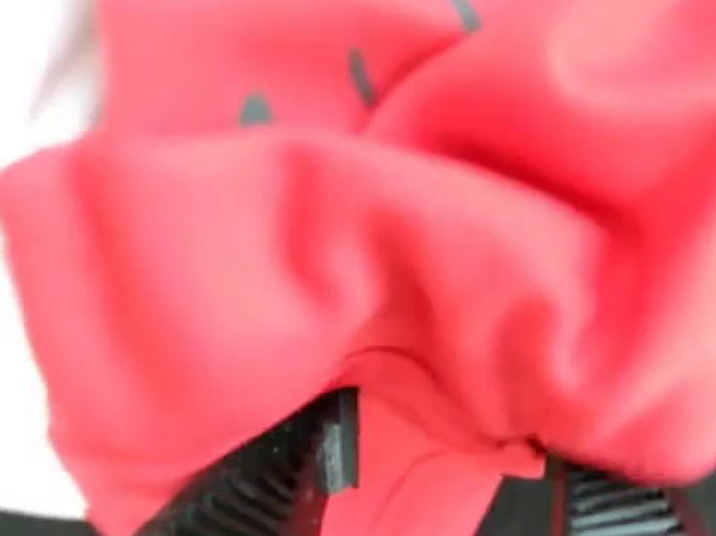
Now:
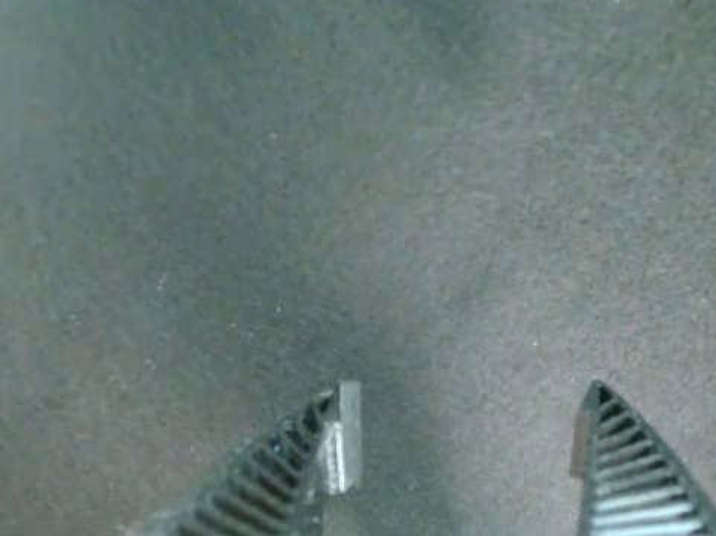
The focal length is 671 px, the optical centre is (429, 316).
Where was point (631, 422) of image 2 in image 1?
on the gripper
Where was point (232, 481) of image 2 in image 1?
on the gripper
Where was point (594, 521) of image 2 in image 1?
on the gripper
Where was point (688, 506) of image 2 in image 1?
on the gripper
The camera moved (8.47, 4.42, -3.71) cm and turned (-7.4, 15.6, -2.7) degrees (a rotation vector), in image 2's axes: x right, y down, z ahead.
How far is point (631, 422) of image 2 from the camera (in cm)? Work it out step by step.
Same point in image 1: it moves with the camera, so can't triangulate
Estimated depth ≈ 11.1 cm
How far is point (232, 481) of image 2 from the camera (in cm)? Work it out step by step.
Same point in image 1: it moves with the camera, so can't triangulate
Estimated depth ≈ 9.9 cm
